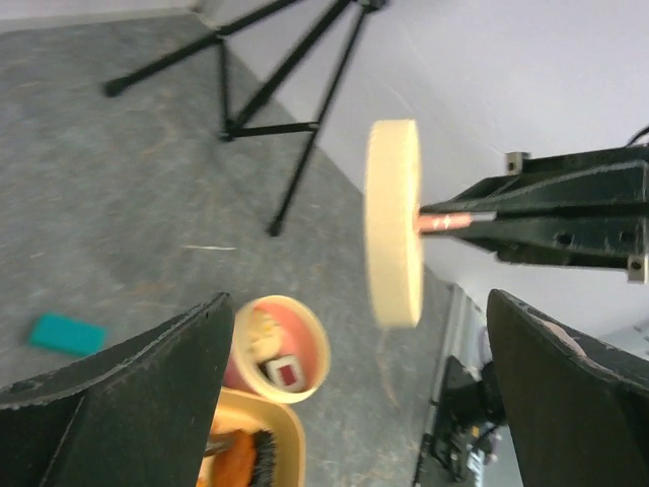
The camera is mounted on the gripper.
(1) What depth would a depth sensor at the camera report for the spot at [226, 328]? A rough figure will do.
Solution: 14 cm from the camera.
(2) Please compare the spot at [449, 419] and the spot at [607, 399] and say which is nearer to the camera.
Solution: The spot at [607, 399], it seems.
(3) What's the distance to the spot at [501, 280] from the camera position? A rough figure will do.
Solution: It's about 89 cm away.
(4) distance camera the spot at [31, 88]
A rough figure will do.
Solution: Depth: 49 cm.
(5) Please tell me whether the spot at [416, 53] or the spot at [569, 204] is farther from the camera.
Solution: I'd go with the spot at [416, 53].
